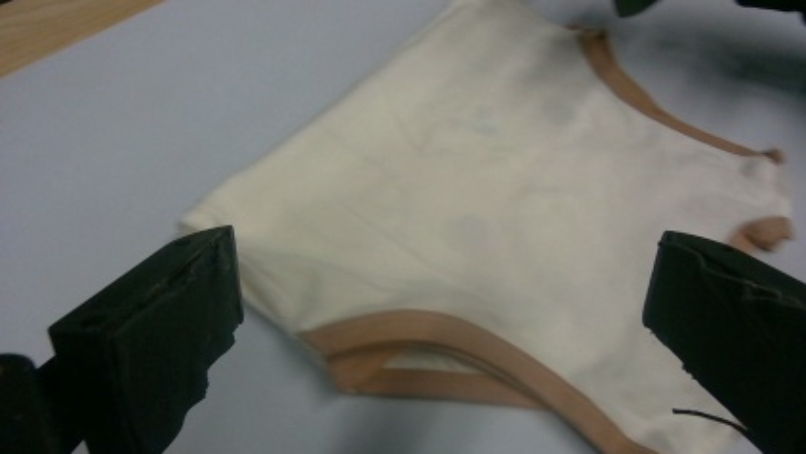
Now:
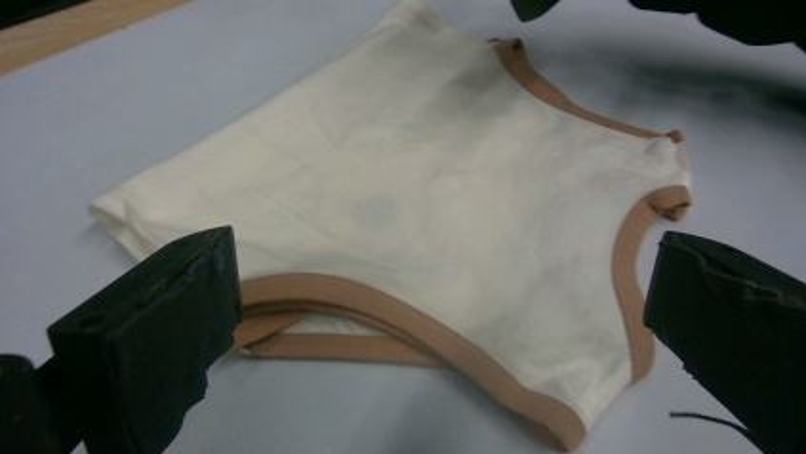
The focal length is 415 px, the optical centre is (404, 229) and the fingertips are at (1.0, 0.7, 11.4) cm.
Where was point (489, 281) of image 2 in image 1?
[588, 318]
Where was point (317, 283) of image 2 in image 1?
[419, 320]
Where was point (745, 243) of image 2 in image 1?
out of view
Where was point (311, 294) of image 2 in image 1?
[414, 333]
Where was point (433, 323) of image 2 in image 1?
[535, 365]
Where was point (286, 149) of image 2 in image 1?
[368, 155]
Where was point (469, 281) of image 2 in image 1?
[568, 318]
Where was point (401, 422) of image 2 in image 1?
out of view
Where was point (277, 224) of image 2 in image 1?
[367, 244]
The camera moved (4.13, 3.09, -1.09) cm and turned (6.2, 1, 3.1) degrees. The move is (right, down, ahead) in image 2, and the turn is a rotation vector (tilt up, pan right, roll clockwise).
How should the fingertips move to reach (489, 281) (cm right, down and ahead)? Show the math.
Same point in image 1: (588, 318)
Lens distortion: small
Without the rotation = (588, 318) rotated by (-6.2, -1, -3.1) degrees = (590, 355)
Shift in x = 590 − 489 = 101 px
Pixels from centre = 590 − 404 = 186 px
Depth = (focal length × move right − pixels from centre × move ahead) ÷ shift = (415 × 4.13 − 186 × (-1.09)) ÷ 101 = (1713.95 − (-202.74)) ÷ 101 = 1916.69 ÷ 101 = 19.0 cm
Right of the camera = (x − centre x) × depth ÷ focal length = (489 − 404) × 19.0 ÷ 415 = 3.9 cm
Down from the camera = (y − centre y) × depth ÷ focal length = (281 − 229) × 19.0 ÷ 415 = 2.4 cm
From the fingertips = (right, down, depth) − fingertips = (3.9, 2.4, 19.0) − (1.0, 0.7, 11.4) = (2.9, 1.7, 7.6) cm
If I closed now, would that point be between the fingertips? no
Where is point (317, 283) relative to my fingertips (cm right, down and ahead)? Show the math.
Same point in image 1: (419, 320)
Lens distortion: small
Without the rotation = (419, 320) rotated by (-6.2, -1, -3.1) degrees = (418, 368)
Shift in x = 418 − 317 = 101 px
Pixels from centre = 418 − 404 = 14 px
Depth = (focal length × move right − pixels from centre × move ahead) ÷ shift = (415 × 4.13 − 14 × (-1.09)) ÷ 101 = (1713.95 − (-15.26)) ÷ 101 = 1729.21 ÷ 101 = 17.1 cm
Right of the camera = (x − centre x) × depth ÷ focal length = (317 − 404) × 17.1 ÷ 415 = -3.6 cm
Down from the camera = (y − centre y) × depth ÷ focal length = (283 − 229) × 17.1 ÷ 415 = 2.2 cm
From the fingertips = (right, down, depth) − fingertips = (-3.6, 2.2, 17.1) − (1.0, 0.7, 11.4) = (-4.6, 1.5, 5.7) cm
If I closed now, would that point be between the fingertips? no
